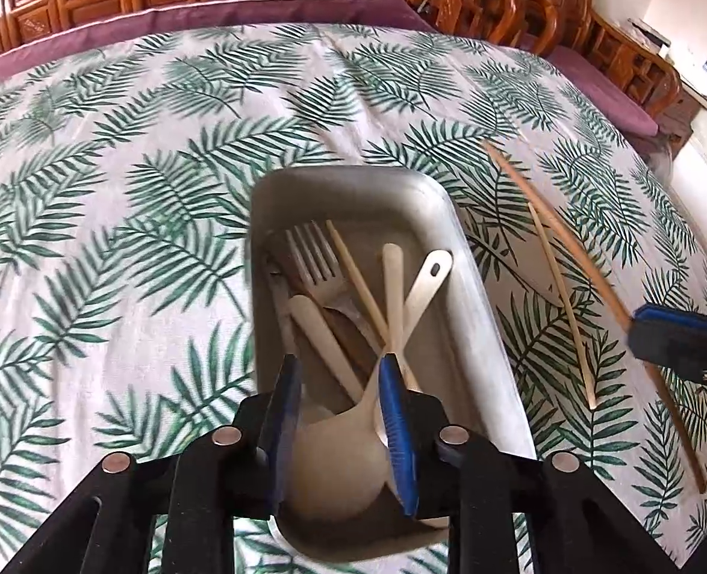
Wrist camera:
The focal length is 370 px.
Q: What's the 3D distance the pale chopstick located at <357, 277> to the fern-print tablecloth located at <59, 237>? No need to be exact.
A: about 23 cm
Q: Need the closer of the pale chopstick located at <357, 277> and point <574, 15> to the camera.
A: the pale chopstick located at <357, 277>
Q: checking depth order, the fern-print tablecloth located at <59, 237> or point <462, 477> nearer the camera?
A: point <462, 477>
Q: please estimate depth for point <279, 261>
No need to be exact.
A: about 22 cm
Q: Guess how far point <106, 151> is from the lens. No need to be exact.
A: about 27 cm
